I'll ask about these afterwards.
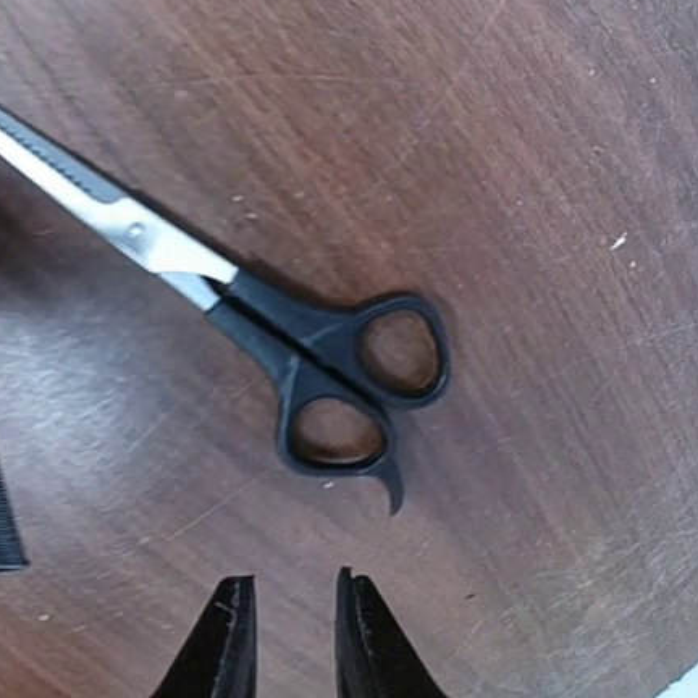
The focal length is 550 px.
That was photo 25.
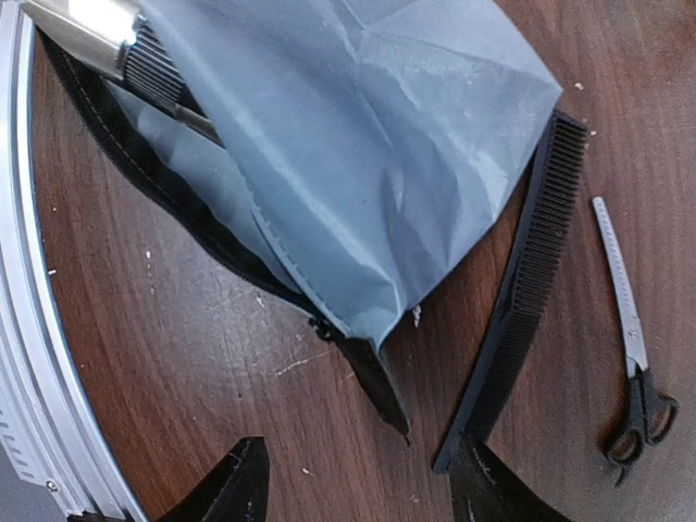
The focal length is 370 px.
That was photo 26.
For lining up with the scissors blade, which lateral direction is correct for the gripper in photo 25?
left
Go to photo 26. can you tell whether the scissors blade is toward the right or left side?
right
